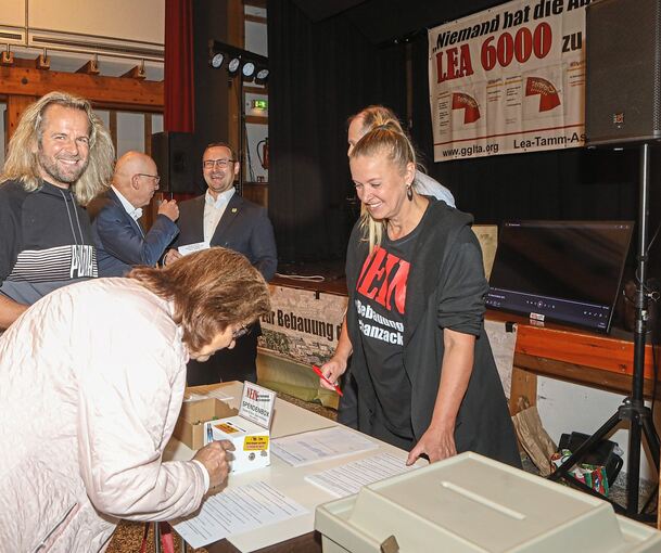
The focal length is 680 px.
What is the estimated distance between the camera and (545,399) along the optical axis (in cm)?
337

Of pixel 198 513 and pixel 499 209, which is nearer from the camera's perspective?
pixel 198 513

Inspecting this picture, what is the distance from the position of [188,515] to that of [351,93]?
246 inches

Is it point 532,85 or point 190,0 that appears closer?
point 532,85

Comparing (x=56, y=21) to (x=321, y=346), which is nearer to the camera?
(x=321, y=346)

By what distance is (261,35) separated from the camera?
745 centimetres

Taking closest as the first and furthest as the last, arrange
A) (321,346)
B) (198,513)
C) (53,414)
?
1. (53,414)
2. (198,513)
3. (321,346)

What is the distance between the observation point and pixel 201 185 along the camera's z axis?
5316mm

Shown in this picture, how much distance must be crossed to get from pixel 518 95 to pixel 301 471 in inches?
173

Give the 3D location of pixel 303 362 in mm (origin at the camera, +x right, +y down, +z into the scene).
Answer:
(-179, 571, 4484)

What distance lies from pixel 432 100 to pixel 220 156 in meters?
2.98

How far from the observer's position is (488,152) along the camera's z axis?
5547 millimetres

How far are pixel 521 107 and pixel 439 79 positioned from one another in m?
1.02

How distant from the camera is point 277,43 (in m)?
6.72

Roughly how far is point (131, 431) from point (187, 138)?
452 centimetres

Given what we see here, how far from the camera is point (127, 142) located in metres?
8.01

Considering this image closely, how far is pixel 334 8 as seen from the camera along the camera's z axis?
6.09 meters

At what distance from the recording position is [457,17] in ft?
18.5

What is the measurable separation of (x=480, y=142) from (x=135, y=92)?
3.69 metres

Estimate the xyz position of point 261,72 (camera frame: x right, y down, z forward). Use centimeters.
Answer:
(-59, -175, 580)

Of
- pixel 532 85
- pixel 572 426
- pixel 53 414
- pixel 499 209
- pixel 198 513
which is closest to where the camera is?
pixel 53 414

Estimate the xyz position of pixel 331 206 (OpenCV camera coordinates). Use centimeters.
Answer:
(1, -71, 688)

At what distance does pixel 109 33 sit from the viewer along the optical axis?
672 cm
